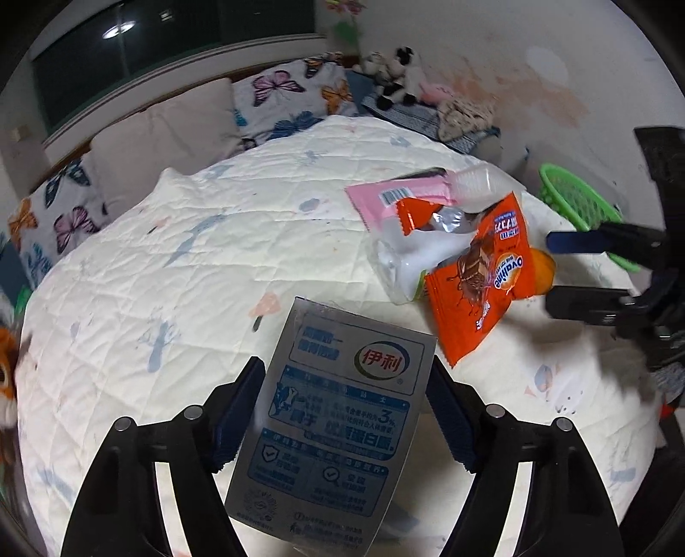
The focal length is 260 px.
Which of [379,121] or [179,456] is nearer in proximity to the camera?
[179,456]

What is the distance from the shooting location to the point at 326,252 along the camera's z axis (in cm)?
22.1

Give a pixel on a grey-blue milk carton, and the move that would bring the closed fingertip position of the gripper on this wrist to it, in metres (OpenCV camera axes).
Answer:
(343,411), offset (0.001, 0.009, -0.040)

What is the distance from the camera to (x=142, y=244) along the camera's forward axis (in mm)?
246

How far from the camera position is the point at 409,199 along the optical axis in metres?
0.148

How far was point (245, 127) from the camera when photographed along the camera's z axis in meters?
0.800

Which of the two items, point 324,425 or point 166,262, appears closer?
point 324,425

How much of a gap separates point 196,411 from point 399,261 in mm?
139

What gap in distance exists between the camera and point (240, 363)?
0.537ft

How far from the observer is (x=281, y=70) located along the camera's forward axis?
0.747 meters

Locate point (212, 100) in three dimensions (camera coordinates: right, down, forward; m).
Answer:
(-0.463, -0.687, 0.675)

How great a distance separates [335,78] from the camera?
87.2 cm

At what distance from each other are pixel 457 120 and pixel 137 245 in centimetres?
109.8

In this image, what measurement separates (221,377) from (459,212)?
0.603 ft

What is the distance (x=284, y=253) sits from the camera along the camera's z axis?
22.2cm

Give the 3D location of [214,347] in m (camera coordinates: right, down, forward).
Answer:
(-0.091, 0.040, 0.171)

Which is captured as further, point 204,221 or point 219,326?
point 204,221

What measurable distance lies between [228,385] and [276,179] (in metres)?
0.282
